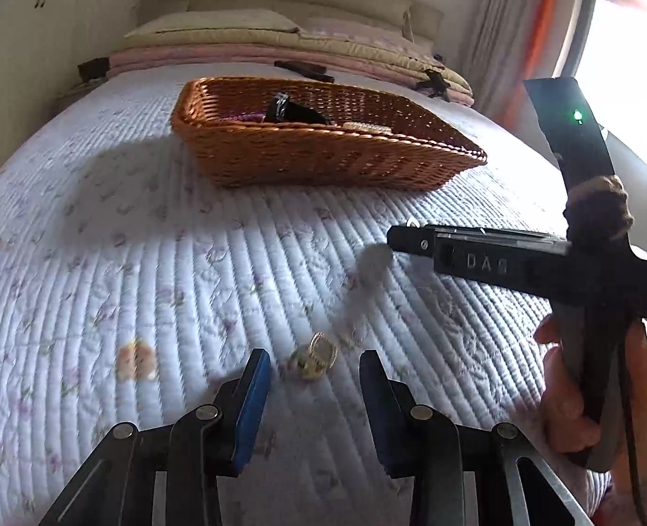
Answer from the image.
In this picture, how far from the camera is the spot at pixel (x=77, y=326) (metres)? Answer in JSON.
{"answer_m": 0.108}

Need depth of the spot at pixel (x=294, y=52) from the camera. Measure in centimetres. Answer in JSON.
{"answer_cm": 92.0}

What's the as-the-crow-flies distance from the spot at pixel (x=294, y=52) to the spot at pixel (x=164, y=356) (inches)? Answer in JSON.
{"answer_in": 46.8}

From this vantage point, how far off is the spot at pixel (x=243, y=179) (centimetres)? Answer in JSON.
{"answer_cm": 20.9}

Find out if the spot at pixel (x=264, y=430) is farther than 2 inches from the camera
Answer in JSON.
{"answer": true}

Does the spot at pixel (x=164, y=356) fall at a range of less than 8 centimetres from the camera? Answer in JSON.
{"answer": false}

